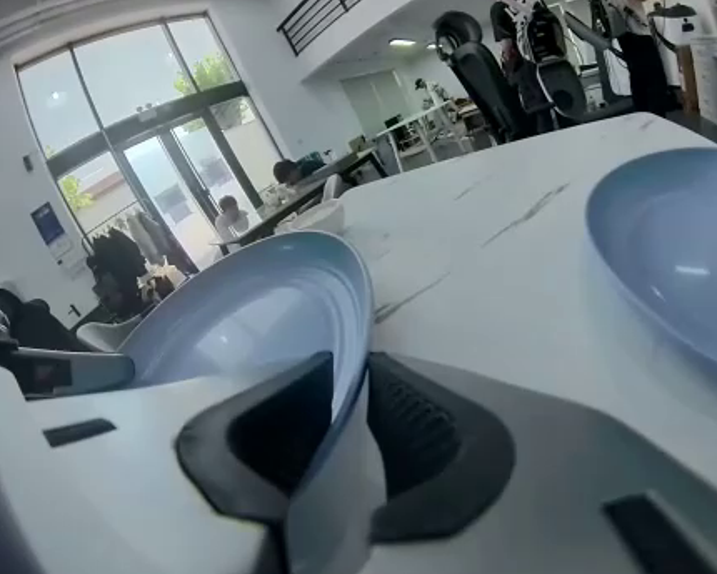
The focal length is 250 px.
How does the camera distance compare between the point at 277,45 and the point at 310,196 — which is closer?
the point at 310,196

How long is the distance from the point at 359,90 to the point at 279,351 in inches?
276.88

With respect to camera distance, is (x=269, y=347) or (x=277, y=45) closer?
(x=269, y=347)

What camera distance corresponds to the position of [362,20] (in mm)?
2618

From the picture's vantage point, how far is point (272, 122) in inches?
148.83

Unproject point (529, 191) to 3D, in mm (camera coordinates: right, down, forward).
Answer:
(210, -108, 257)

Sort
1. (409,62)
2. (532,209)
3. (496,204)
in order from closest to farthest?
(532,209) < (496,204) < (409,62)

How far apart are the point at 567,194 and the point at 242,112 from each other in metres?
5.035

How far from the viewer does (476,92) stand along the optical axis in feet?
2.838

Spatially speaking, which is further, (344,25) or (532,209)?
(344,25)

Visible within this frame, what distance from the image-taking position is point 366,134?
5462 millimetres

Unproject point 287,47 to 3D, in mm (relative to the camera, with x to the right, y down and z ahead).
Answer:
(-1477, -4820, 3601)

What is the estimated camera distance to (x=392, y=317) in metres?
0.218

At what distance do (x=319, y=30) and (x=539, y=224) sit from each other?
5520 mm

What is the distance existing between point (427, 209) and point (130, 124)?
14.561ft

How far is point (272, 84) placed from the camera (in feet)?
11.772

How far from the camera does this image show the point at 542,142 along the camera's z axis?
33.4 cm

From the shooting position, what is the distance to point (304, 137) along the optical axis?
4.275 meters

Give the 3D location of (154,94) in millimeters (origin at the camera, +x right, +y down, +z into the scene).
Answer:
(-3195, -2789, 2471)

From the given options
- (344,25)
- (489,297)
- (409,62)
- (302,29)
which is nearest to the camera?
(489,297)

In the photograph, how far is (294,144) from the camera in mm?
4146

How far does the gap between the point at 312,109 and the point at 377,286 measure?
5.502 meters

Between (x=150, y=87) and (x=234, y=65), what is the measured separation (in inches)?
63.09
